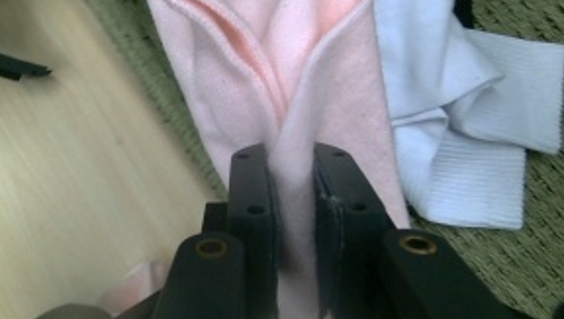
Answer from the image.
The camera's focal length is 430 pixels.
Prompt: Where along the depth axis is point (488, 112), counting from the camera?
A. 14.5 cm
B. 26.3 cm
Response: B

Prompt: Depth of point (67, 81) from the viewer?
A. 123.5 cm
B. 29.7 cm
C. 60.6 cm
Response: B

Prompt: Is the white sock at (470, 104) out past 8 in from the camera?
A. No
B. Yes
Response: B

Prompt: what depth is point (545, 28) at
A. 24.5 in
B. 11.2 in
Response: B

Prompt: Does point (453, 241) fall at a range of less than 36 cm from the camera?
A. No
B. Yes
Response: B

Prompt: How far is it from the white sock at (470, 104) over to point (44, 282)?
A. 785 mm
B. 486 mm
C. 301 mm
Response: C

